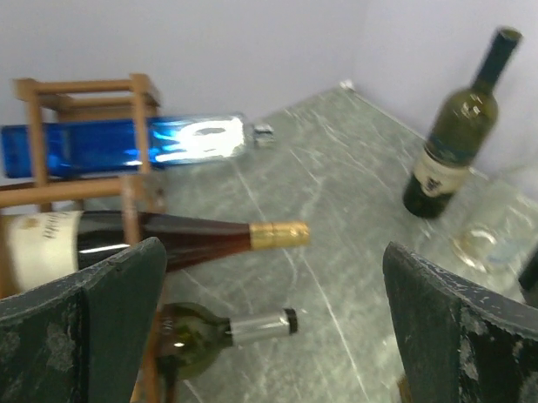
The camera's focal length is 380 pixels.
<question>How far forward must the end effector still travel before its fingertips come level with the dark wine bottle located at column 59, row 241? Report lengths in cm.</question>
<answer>9.4 cm</answer>
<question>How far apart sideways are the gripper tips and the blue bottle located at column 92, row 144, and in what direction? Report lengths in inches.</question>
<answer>left 8.8 in</answer>
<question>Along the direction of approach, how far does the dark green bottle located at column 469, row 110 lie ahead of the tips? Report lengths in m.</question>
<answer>0.313 m</answer>
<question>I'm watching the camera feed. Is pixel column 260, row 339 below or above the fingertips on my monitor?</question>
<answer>below</answer>
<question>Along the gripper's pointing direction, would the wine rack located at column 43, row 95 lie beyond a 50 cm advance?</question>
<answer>no</answer>
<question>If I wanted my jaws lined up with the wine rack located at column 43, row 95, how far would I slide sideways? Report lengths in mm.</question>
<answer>left 252 mm</answer>
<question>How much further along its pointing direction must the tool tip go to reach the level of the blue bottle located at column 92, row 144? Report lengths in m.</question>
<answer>0.246 m</answer>
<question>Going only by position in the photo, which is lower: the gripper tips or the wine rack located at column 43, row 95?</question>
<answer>the gripper tips</answer>
